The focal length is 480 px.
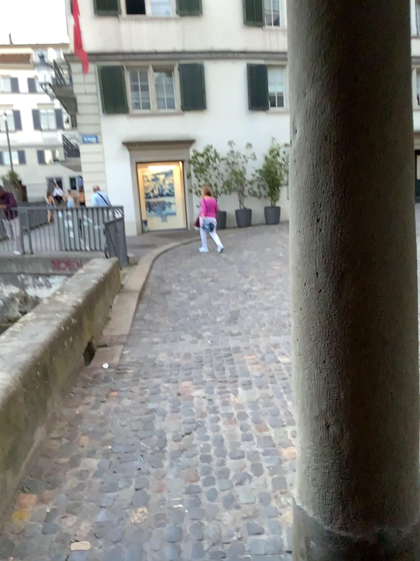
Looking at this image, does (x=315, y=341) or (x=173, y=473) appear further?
(x=173, y=473)

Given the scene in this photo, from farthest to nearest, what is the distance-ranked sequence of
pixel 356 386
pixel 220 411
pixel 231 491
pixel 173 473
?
1. pixel 220 411
2. pixel 173 473
3. pixel 231 491
4. pixel 356 386

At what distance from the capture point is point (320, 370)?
4.73 ft

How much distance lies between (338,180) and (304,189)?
0.11m

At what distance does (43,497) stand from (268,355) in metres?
2.32

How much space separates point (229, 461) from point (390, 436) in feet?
4.74

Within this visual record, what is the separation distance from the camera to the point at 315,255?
1387mm

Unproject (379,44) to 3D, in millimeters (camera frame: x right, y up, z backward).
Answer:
(439, 612, -1239)

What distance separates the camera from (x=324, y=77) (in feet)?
4.20

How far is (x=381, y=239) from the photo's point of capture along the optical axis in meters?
1.32

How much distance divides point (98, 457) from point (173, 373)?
1351 millimetres

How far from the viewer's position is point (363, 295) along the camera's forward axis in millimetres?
1341

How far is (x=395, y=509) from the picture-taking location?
1.47 metres

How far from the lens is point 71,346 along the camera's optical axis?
4190 mm

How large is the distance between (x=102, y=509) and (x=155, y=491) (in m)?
0.27

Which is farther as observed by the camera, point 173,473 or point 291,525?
point 173,473

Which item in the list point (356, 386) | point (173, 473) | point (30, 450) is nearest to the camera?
point (356, 386)

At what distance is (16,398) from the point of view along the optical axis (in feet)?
8.64

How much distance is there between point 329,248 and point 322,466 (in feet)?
2.22

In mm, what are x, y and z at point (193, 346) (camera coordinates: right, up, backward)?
(-162, -642, -4727)

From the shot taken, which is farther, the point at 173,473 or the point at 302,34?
the point at 173,473

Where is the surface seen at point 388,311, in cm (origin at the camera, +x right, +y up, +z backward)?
(50, -9, -136)

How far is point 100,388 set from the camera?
3928 mm
